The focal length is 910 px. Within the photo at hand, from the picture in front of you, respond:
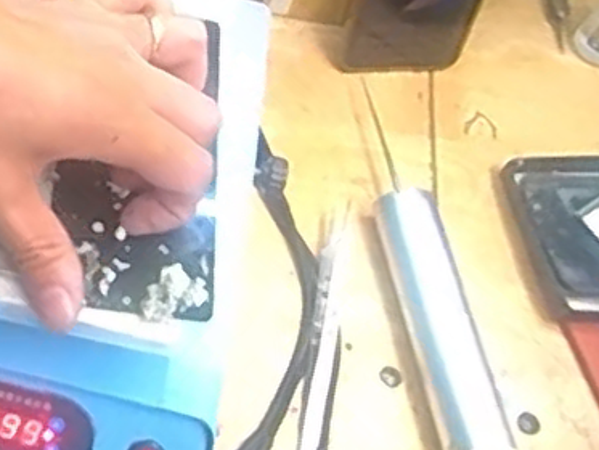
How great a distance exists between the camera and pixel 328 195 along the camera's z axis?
56.1cm

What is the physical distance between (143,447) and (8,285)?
0.328 ft

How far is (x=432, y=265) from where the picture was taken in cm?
53.3

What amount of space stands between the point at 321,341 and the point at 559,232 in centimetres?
15.1

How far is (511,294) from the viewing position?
1.848ft

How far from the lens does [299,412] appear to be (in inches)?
19.67

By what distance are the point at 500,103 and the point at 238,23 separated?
0.784ft

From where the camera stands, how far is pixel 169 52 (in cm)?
36.6

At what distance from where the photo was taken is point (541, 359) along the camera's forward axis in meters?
0.547

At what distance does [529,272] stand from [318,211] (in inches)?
4.65

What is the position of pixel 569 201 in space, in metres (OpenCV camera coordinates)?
(0.150, -0.017, 0.599)

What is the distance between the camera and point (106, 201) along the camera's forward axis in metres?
0.377

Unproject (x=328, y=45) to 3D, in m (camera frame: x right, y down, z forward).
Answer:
(0.017, -0.118, 0.614)

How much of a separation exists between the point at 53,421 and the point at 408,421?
0.197 meters

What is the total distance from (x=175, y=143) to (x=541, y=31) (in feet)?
1.283

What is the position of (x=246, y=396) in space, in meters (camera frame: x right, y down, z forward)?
(-0.030, 0.086, 0.486)

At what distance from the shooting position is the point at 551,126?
0.621 m

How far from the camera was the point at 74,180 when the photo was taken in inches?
14.70
